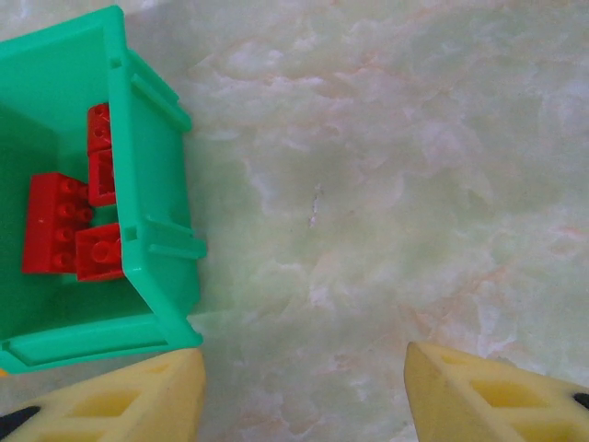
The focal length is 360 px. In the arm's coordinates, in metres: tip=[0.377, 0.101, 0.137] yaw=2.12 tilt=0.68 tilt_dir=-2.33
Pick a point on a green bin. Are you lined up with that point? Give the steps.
Green bin: at (156, 184)
Going straight down, the gripper lands at: (346, 326)
Gap right in the picture ≈ -0.093 m
Gap up in the picture ≈ 0.079 m
Picture right, in the arm's axes = (cos(yaw), sin(yaw)) = (cos(2.12), sin(2.12)) = (-0.522, 0.853)
Picture up, in the arm's axes = (-sin(yaw), cos(yaw)) = (-0.853, -0.522)
Move = gap right · picture right + gap up · picture up = -0.093 · (-0.522, 0.853) + 0.079 · (-0.853, -0.522) = (-0.019, -0.121) m
New position = tip + move = (0.377, 0.101) + (-0.019, -0.121) = (0.358, -0.020) m
Length of the move = √((-0.019)² + (-0.121)²) = 0.122 m
Lined up (within 0.02 m)? 0.122 ≥ 0.02, so no
